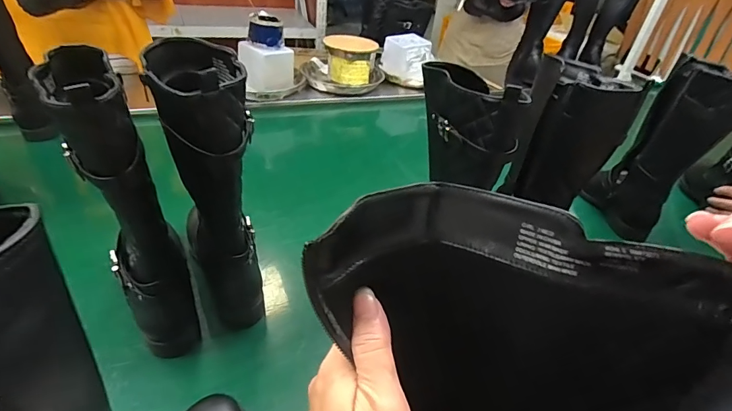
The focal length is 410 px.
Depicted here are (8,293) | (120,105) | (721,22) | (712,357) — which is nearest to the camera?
(8,293)

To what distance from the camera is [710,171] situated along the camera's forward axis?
0.882 meters

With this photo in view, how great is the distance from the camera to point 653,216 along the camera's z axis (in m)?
0.752

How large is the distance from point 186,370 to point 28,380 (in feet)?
1.287

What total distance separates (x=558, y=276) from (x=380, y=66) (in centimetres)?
118.4

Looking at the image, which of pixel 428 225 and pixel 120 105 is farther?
pixel 120 105

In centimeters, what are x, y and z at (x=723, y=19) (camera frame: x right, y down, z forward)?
(120.4, -62.6, 136.9)

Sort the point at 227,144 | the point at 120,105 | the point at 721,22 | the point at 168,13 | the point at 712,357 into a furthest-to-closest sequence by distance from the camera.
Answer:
the point at 721,22, the point at 168,13, the point at 227,144, the point at 120,105, the point at 712,357

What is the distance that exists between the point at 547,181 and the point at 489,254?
44.5cm

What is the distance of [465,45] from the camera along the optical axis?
1684 millimetres

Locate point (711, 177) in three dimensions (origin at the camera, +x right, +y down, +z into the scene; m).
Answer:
(0.750, -0.061, 0.882)

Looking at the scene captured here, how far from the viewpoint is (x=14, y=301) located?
15.3 cm

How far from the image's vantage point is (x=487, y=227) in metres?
0.231

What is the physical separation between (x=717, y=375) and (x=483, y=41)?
1648 millimetres

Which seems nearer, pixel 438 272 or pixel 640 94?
pixel 438 272

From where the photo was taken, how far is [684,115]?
657mm

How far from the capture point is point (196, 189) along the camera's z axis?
45.3cm

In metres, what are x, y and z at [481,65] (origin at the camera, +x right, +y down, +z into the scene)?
(0.479, -0.577, 1.689)

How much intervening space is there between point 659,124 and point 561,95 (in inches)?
11.56

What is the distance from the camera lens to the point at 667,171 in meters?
0.709

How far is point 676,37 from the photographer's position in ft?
4.949

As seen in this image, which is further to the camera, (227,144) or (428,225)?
(227,144)

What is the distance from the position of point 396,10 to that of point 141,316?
4.226 feet
